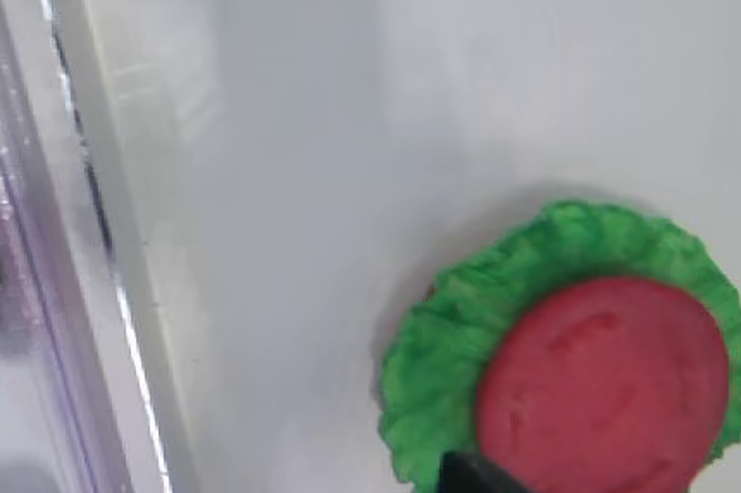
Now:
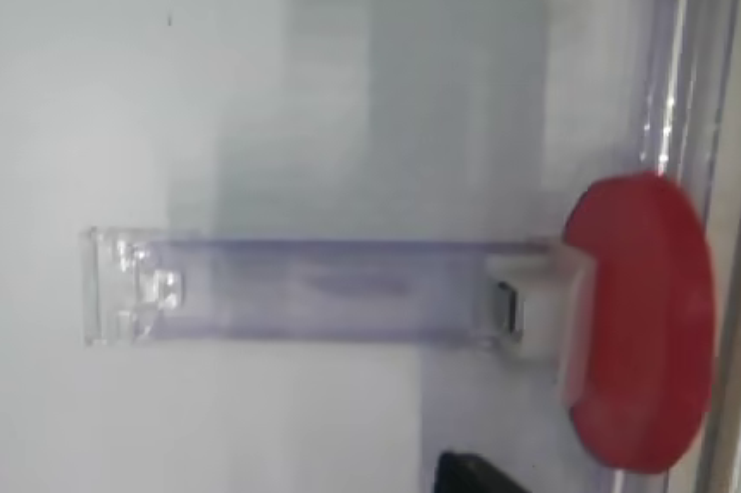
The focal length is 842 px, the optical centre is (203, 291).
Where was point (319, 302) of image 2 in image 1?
out of view
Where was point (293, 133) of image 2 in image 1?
out of view
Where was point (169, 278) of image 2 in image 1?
out of view
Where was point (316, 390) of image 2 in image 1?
out of view
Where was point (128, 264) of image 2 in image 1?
out of view
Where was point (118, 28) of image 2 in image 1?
out of view
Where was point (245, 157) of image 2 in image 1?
out of view
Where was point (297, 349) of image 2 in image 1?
out of view
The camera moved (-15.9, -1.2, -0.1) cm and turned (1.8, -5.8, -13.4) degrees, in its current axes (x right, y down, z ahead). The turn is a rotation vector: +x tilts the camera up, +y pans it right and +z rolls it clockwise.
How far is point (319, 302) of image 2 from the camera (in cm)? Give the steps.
Same point in image 1: out of view, so can't triangulate
Estimated depth ~ 27.5 cm
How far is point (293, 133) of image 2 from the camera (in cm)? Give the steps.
Same point in image 1: out of view, so can't triangulate
Estimated depth ~ 26.2 cm
